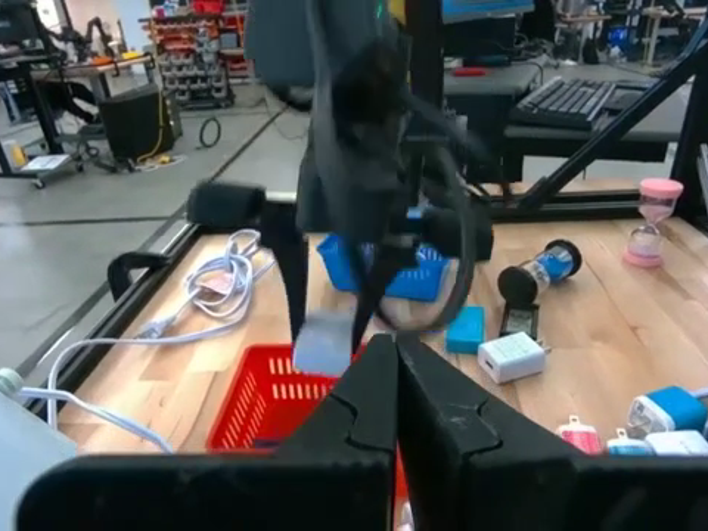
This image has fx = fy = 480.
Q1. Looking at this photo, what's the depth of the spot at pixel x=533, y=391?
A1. Roughly 40.7 centimeters from the viewpoint.

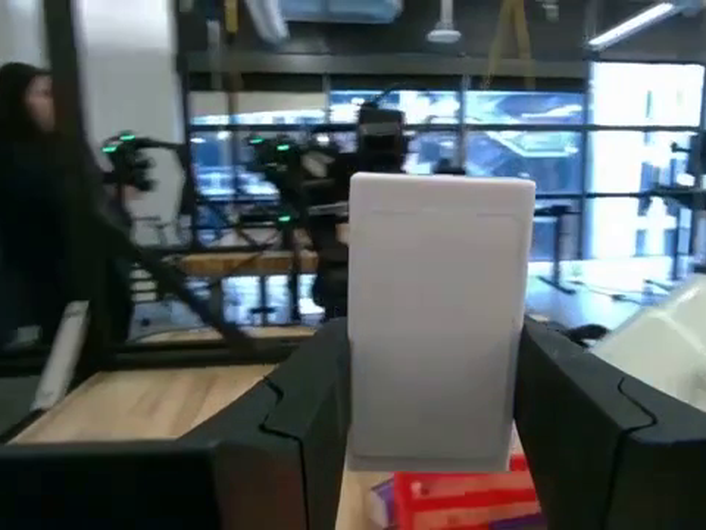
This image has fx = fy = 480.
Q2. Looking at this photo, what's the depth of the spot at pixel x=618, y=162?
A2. Roughly 392.8 centimeters from the viewpoint.

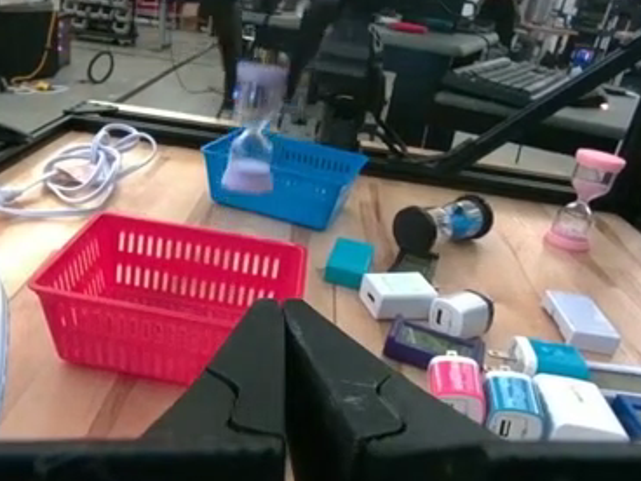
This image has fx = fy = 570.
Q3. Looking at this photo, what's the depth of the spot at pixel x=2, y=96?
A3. Roughly 351.3 centimeters from the viewpoint.

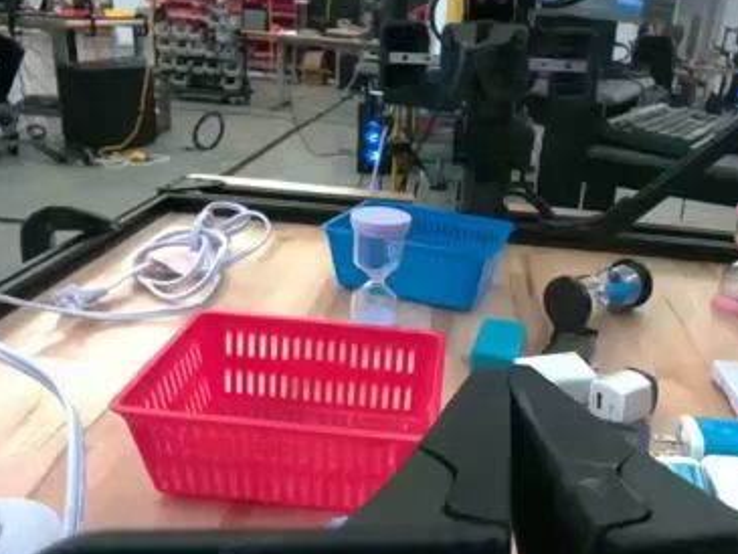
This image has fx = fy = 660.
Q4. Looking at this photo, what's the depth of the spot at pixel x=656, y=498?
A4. Roughly 6.1 centimeters from the viewpoint.

